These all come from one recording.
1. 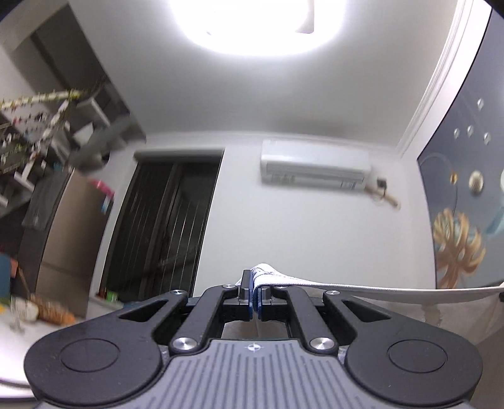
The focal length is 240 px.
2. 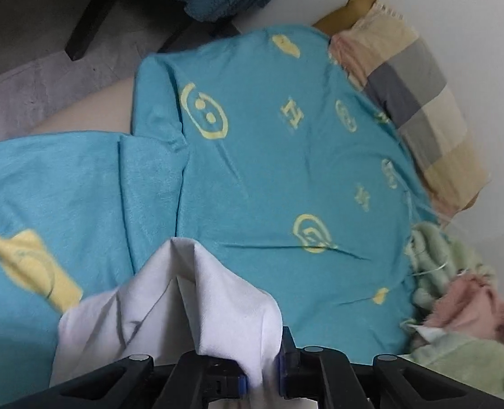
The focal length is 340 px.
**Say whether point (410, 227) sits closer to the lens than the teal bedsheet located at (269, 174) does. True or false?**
False

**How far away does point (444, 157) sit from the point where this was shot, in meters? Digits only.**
0.92

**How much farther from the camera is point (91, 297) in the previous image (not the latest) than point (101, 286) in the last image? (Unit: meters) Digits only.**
1.34

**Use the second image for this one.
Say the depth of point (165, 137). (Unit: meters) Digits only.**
0.30

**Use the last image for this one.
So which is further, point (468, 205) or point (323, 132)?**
point (468, 205)

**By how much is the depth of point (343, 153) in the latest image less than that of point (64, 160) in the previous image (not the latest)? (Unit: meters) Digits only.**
1.00

